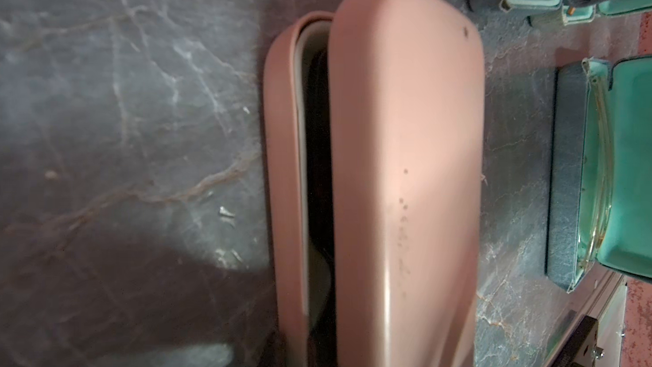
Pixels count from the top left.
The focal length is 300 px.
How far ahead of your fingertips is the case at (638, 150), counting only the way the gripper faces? Measured along the approach axis, the fingertips are short of the case at (638, 150) by 6.1 inches.
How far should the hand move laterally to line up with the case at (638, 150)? The lateral move that lines the hand up with the case at (638, 150) is 10.6 inches to the right.
